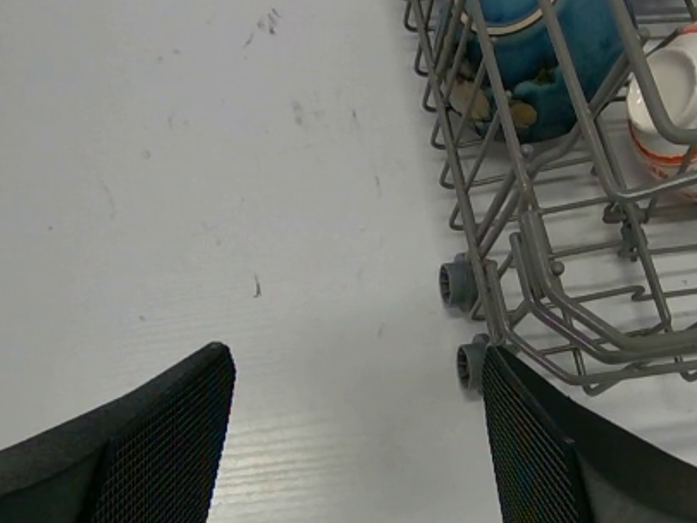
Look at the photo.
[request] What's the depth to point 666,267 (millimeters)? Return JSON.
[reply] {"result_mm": 428}
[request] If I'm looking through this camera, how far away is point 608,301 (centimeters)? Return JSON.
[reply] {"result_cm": 42}
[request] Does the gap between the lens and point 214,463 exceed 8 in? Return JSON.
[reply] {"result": false}
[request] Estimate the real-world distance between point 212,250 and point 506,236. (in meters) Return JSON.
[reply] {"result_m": 0.19}
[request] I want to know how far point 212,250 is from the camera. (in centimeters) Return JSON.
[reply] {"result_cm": 43}
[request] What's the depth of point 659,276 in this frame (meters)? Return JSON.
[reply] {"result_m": 0.43}
